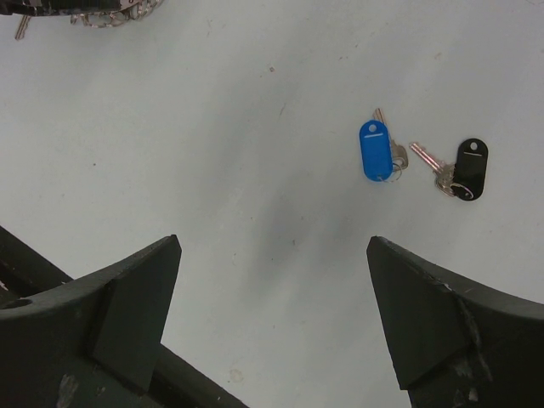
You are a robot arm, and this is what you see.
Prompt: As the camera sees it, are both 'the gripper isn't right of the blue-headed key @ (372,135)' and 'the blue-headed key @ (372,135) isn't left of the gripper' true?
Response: yes

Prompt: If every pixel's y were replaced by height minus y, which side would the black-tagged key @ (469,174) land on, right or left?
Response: right

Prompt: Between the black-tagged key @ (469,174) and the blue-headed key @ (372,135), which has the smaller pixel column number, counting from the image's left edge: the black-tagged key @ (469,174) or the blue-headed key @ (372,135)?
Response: the blue-headed key

